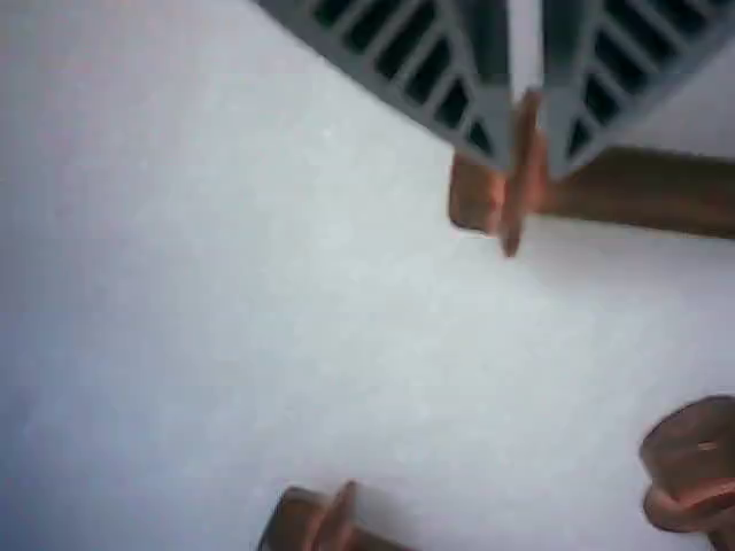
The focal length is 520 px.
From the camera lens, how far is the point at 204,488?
145 millimetres

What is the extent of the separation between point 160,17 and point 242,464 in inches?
5.24

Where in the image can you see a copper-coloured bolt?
[620,189]

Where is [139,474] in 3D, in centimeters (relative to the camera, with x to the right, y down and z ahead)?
(-5.9, 5.6, 14.4)

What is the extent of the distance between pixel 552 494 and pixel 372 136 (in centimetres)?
12.4

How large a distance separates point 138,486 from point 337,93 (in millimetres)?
126

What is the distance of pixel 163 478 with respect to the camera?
0.144 meters

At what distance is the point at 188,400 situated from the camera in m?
0.148

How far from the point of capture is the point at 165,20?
0.157 metres

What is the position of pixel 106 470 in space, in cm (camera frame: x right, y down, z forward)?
(-6.8, 5.5, 14.3)

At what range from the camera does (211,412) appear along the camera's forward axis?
14.8cm

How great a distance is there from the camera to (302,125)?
0.159 meters

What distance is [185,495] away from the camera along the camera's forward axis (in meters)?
0.144

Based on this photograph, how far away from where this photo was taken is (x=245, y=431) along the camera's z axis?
0.149 meters
